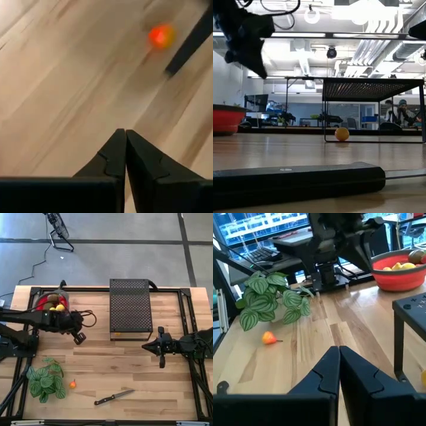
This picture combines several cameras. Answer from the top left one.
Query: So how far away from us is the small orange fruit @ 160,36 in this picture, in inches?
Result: 10.3 in, roughly.
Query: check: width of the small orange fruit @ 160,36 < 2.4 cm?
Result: nope
